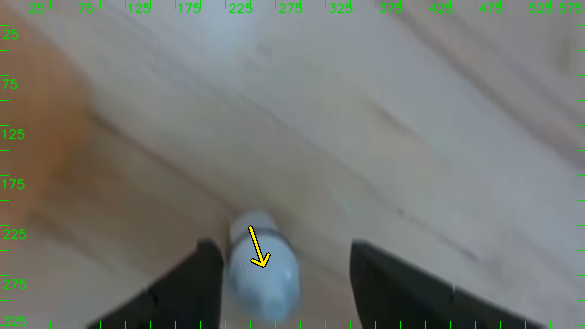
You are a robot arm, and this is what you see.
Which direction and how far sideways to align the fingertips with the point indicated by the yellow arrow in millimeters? 8 millimetres left
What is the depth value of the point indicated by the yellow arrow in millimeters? 93 millimetres
